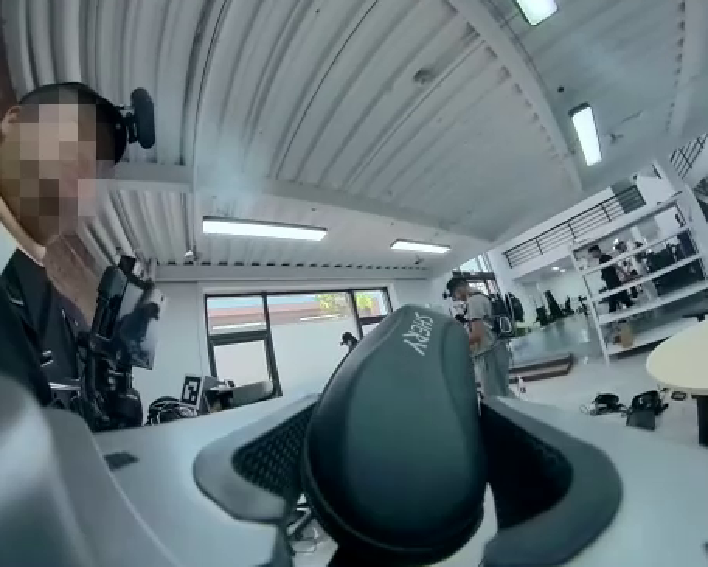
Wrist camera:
* **the spot at x=270, y=260 z distance from camera:** 3.58 metres.
* **the spot at x=278, y=386 distance from lens:** 3.53 metres.
* **3D distance between the spot at x=194, y=236 and the spot at x=278, y=386:** 2.42 metres.
